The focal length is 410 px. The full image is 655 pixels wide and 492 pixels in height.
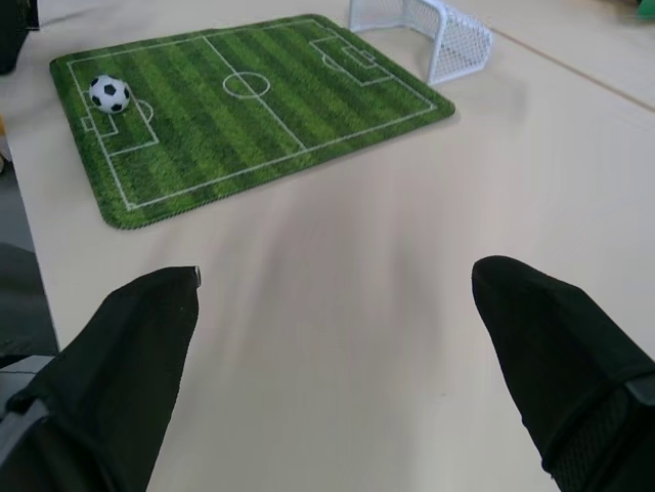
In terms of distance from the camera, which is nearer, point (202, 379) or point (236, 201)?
point (202, 379)

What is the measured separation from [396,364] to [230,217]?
4.26 inches

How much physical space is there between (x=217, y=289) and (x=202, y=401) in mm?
49

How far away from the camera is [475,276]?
10.0 centimetres

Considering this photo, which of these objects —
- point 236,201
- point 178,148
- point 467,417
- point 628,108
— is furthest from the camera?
point 628,108

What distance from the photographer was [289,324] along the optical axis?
0.17 m

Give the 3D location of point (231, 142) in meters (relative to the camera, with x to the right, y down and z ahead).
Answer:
(-0.054, -0.061, 0.244)

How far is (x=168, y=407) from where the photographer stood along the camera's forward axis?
0.08m

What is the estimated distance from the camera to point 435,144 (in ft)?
0.83

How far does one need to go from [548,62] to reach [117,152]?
0.34 m

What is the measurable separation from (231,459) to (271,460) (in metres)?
0.01

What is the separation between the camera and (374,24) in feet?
1.20

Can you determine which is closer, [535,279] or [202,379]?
[535,279]

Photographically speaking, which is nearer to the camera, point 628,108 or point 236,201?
point 236,201

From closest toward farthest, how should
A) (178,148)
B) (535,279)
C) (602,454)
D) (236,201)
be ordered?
(602,454) < (535,279) < (236,201) < (178,148)

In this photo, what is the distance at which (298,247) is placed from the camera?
0.641ft

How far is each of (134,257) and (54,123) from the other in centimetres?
13.2

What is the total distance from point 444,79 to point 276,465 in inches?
11.29

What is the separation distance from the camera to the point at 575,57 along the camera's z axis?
0.35m

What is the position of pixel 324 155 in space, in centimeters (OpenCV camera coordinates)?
(0.2, -5.3, 24.0)

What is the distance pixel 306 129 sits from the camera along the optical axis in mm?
256

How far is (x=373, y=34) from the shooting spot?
0.36 metres

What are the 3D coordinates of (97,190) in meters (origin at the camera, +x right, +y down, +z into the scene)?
(-0.119, -0.029, 0.213)
